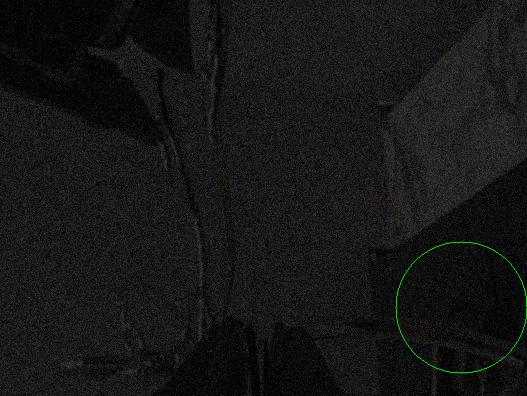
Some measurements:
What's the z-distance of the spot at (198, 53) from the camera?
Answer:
75.9 cm
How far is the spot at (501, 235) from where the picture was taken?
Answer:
54.2 cm
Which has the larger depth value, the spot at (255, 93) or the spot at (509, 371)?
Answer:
The spot at (255, 93)
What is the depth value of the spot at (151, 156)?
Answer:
76.9 cm
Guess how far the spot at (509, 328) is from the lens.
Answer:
50.7 cm
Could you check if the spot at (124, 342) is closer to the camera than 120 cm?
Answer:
Yes
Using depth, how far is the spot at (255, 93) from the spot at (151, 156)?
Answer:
15.1 cm
